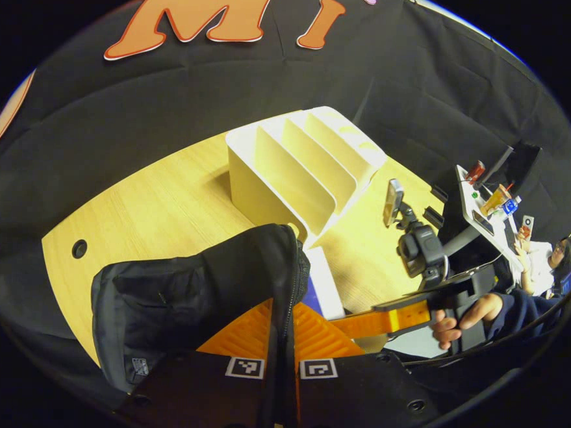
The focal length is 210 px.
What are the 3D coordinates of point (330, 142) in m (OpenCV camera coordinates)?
(0.116, -0.207, 0.493)

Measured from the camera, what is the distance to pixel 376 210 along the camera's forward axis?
1.881ft

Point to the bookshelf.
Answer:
(301, 168)

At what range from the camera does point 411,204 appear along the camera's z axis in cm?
62.4

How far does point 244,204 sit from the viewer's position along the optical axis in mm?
442

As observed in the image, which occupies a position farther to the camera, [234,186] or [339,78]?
[339,78]

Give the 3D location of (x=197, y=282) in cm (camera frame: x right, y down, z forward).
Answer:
(-14.6, 12.8, 30.4)

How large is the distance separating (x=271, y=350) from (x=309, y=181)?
1.088 ft

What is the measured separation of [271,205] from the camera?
1.176ft

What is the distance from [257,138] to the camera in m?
0.400

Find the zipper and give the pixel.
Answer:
[295, 289]

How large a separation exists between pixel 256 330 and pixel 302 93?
0.817 m

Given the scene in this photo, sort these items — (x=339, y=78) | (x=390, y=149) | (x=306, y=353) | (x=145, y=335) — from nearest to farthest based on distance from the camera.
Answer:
(x=306, y=353)
(x=145, y=335)
(x=339, y=78)
(x=390, y=149)

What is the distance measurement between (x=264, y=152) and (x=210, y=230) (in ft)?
0.738

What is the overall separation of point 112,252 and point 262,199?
14.94 inches

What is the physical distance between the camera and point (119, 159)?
398 millimetres

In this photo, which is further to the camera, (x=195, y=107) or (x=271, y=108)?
(x=271, y=108)

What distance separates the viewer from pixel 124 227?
39.2cm

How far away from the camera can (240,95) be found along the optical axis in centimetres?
52.8
